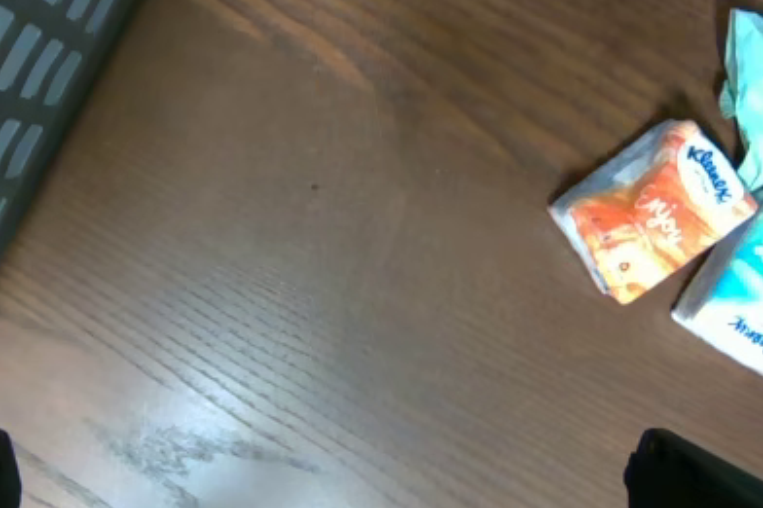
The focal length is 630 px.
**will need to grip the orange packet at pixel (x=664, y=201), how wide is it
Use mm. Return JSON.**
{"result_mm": 75}

